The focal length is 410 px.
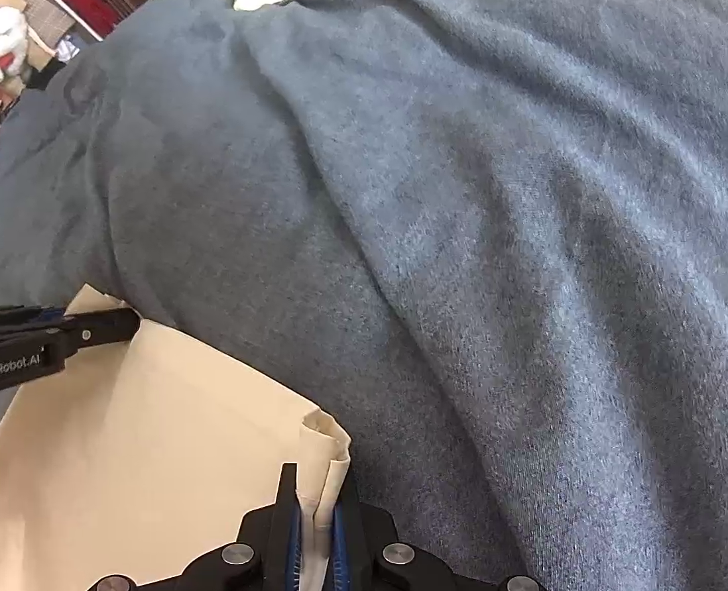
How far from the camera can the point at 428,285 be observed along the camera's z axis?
130 mm

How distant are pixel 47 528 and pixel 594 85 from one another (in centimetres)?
32.1

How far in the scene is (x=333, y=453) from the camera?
9.8 centimetres

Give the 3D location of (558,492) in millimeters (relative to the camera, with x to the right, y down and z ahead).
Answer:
(49, 46, 84)

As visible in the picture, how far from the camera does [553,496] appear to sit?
0.277 ft

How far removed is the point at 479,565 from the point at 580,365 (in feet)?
0.191

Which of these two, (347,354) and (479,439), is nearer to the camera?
(479,439)

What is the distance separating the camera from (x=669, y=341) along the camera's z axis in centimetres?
8.9

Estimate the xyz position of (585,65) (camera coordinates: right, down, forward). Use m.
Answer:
(0.097, -0.103, 0.139)

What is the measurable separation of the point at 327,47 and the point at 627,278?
211mm

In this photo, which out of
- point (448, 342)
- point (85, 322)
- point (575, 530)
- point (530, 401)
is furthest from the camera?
point (85, 322)

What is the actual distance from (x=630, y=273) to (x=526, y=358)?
0.140 ft

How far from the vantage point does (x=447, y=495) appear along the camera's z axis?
0.323 ft

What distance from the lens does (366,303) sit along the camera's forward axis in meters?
0.140

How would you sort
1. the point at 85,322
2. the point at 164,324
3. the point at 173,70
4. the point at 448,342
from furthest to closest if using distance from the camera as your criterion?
the point at 173,70, the point at 164,324, the point at 85,322, the point at 448,342

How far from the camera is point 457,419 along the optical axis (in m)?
0.109

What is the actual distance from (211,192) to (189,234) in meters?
0.028

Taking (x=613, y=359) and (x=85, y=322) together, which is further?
(x=85, y=322)

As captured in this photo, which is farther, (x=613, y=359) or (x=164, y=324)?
(x=164, y=324)

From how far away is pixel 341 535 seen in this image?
0.254ft

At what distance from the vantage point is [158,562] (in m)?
0.113

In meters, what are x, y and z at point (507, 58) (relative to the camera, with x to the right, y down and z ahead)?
(0.069, -0.114, 0.163)

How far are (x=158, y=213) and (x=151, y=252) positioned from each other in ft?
0.098
